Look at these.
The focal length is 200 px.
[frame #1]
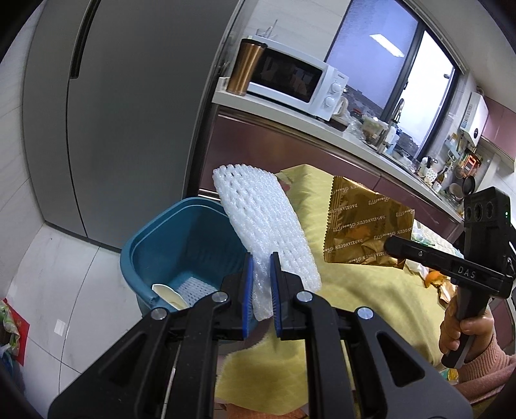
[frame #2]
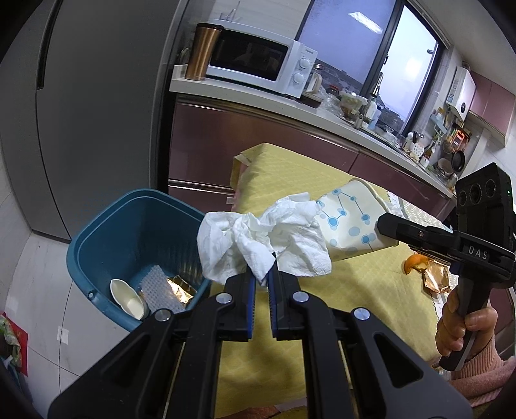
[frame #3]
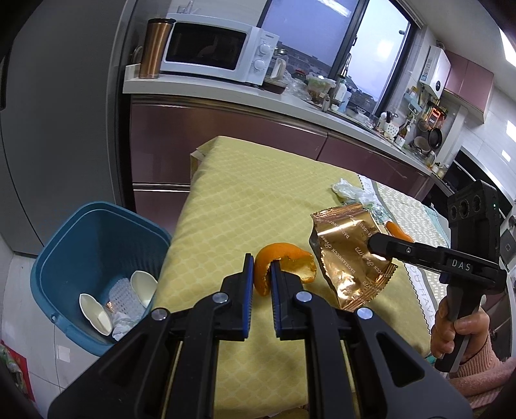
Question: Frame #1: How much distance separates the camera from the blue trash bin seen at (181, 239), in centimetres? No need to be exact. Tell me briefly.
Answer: 34cm.

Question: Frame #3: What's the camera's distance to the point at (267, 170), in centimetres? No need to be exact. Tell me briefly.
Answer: I'd estimate 35cm.

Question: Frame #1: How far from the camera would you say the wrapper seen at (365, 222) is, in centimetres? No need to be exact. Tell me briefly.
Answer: Close to 18cm.

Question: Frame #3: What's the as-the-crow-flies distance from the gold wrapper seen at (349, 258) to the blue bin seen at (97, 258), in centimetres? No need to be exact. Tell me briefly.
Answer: Roughly 40cm.

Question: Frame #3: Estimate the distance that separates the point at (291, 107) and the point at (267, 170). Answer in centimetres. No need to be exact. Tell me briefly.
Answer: ~39cm

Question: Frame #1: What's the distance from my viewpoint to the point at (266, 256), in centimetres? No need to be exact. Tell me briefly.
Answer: Looks like 12cm.

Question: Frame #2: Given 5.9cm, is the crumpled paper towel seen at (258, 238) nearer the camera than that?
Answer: No

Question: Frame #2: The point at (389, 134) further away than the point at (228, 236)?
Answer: Yes

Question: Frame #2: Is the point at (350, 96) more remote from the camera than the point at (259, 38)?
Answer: Yes

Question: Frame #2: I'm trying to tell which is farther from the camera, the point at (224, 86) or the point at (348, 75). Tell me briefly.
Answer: That's the point at (348, 75).

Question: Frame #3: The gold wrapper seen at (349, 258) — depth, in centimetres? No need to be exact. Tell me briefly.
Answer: Roughly 17cm from the viewpoint.

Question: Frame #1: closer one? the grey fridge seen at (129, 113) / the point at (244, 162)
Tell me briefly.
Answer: That's the grey fridge seen at (129, 113).

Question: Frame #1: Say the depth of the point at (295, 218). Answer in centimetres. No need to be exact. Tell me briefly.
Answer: Close to 17cm.

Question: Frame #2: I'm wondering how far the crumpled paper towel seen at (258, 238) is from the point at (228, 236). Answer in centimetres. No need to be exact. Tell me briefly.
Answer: About 2cm.

